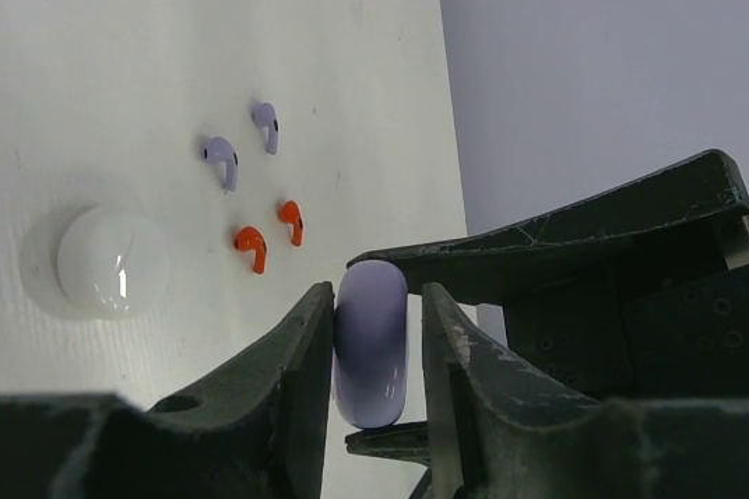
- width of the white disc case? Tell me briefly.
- The estimated width of the white disc case is 1.8 inches.
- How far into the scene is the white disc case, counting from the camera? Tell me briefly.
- The white disc case sits 8.6 inches from the camera.
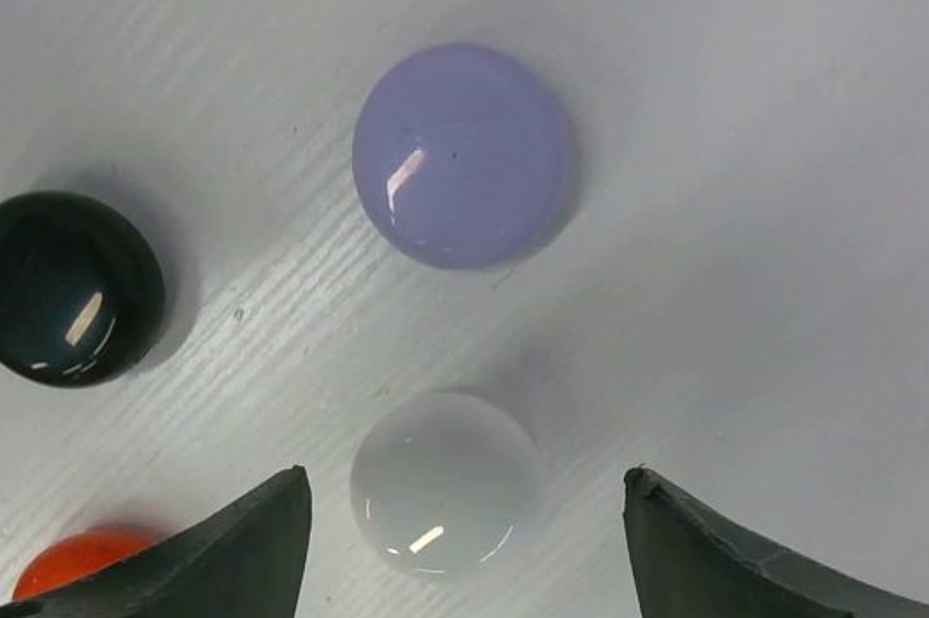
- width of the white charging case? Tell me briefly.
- The estimated width of the white charging case is 2.0 inches.
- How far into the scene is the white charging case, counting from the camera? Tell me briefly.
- The white charging case sits 7.0 inches from the camera.
